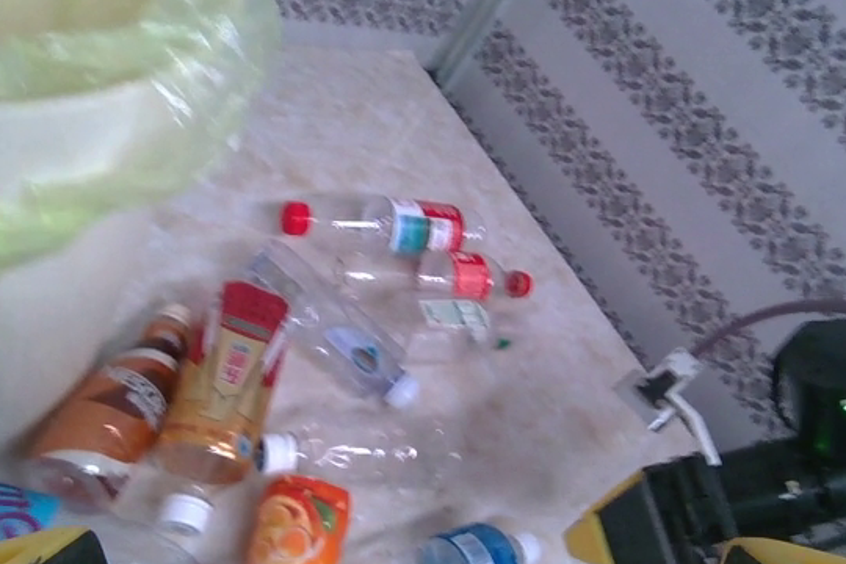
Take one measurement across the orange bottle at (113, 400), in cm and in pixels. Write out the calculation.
Real size ≈ 5.5 cm
Endpoints: (85, 380), (159, 432)
Size in the image = √((159 − 85)² + (432 − 380)²) = 90 px
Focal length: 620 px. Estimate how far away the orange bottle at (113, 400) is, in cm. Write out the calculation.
Depth = focal length × real size / size in the image = 620 × 5.5 / 90 = 37.9 cm
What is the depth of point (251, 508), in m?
0.441
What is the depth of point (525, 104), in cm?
90.4
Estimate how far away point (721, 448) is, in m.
0.816
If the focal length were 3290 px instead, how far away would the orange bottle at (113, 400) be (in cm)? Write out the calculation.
Depth = focal length × real size / size in the image = 3290 × 5.5 / 90 = 201.1 cm
